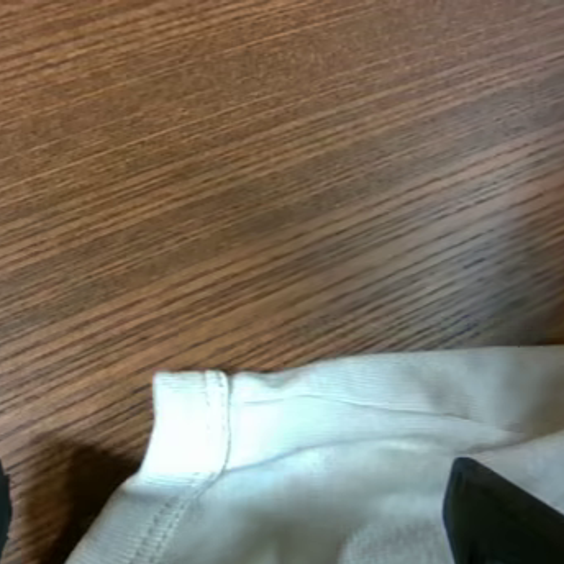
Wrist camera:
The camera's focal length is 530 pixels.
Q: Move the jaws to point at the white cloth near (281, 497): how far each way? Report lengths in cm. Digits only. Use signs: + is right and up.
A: (1.1, -1.6)
